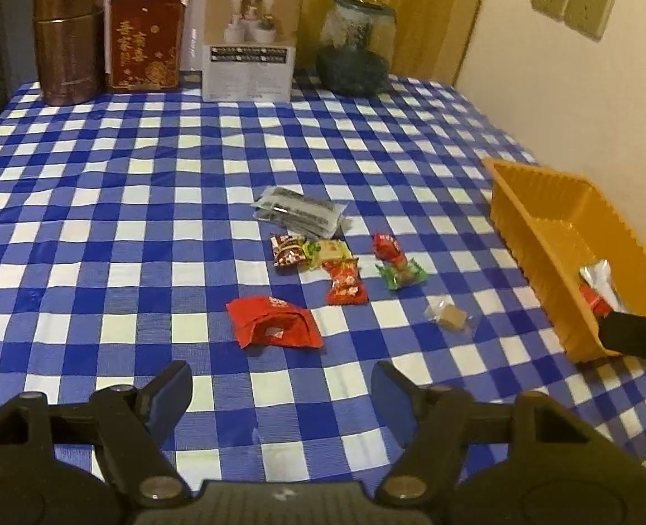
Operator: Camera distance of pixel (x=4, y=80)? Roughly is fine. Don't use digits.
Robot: Sixty centimetres
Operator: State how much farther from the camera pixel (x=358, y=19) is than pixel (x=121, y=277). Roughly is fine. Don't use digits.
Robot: Twenty-five centimetres
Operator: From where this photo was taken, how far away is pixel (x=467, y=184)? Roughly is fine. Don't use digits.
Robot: Fifty-four centimetres
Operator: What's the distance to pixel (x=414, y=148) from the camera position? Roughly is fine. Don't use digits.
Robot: Fifty-eight centimetres
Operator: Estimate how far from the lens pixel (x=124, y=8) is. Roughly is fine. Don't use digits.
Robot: Forty-six centimetres
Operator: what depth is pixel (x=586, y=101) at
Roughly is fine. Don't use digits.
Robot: Fifty-three centimetres
